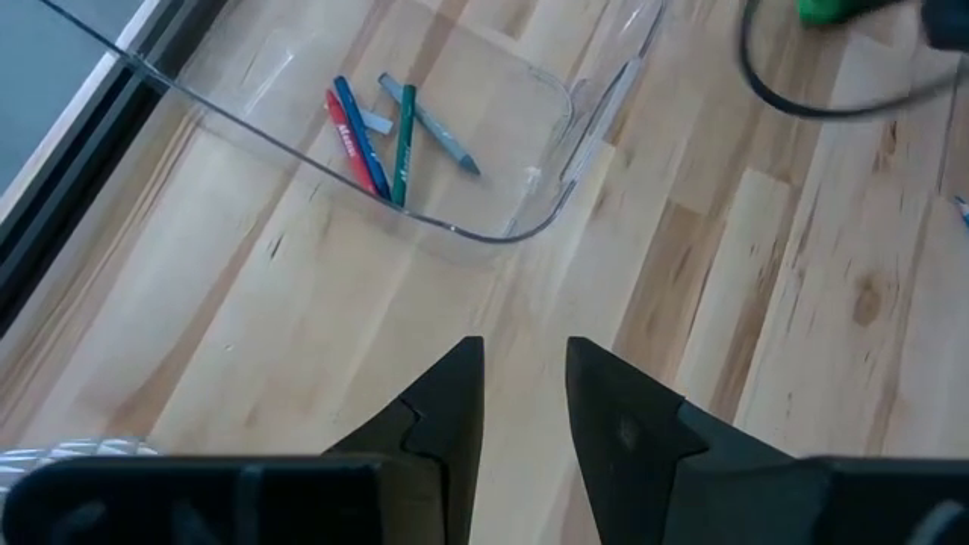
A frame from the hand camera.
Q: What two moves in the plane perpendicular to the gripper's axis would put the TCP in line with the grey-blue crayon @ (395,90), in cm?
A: It's 7.0 centimeters left and 6.1 centimeters up in the gripper's frame.
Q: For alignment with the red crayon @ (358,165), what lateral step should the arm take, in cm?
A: Just about 9.1 centimeters left.
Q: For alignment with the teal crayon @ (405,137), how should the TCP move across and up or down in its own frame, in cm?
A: Aligning the claw with the teal crayon @ (405,137) in the gripper's own frame takes 6.3 centimeters left and 3.3 centimeters up.
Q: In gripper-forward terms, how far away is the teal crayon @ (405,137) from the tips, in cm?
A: I'd say 22.1 centimeters.
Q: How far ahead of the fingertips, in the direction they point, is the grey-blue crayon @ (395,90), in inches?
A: Estimated 9.3 inches.
